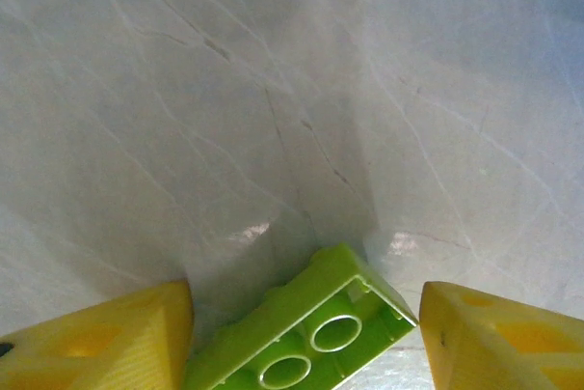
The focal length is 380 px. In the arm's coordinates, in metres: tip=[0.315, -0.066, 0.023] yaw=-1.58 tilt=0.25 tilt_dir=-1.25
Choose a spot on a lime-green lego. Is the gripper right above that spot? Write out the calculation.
Lime-green lego: at (308, 337)
Going straight down, the gripper lands at: (306, 303)
Offset right in the picture ~ -0.002 m
Offset up in the picture ~ 0.002 m
Picture right, in the arm's axes = (cos(yaw), sin(yaw)) = (cos(-1.58), sin(-1.58)) = (-0.009, -1.000)
Picture up, in the arm's axes = (-sin(yaw), cos(yaw)) = (1.000, -0.009)
Move = offset right * picture right + offset up * picture up = -0.002 * (-0.009, -1.000) + 0.002 * (1.000, -0.009) = (0.002, 0.002) m
Target = tip + move = (0.315, -0.066) + (0.002, 0.002) = (0.317, -0.064) m
Distance to move = sqrt(0.002**2 + 0.002**2) = 0.003 m
Lined up (within 0.02 m)? 0.003 < 0.02, so yes
